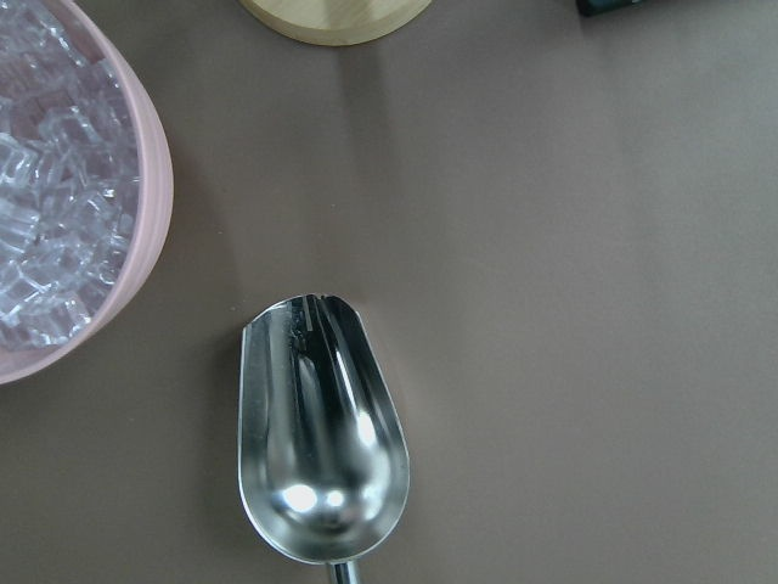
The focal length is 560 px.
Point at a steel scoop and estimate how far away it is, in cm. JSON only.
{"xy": [322, 453], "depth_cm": 32.0}
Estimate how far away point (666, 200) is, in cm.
32.0
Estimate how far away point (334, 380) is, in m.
0.325
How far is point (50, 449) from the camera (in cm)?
36.6
